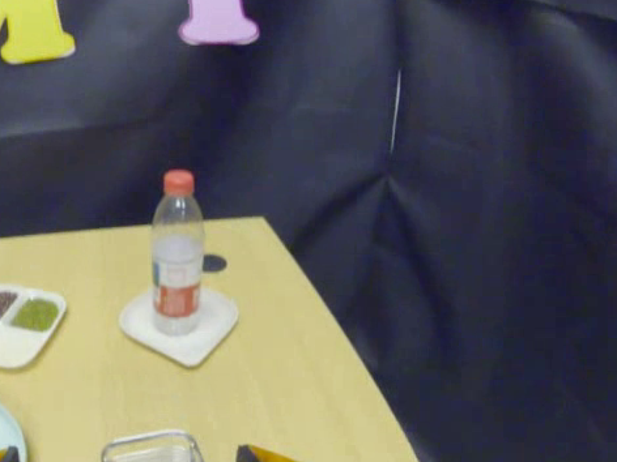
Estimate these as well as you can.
Of the spot at 93,410 and the white coaster at 179,329, which one is farther from the camera? the white coaster at 179,329
Of the spot at 424,138 and the spot at 26,308, which one is farther from the camera? the spot at 424,138
Of the spot at 42,215 and the spot at 51,262, which one is farther from the camera? the spot at 42,215
Of the spot at 382,407 and the spot at 455,84, which one is farther from the camera? the spot at 455,84
Not the pixel distance, the real one: how far is the spot at 51,262 from the white coaster at 179,329? 0.296 meters
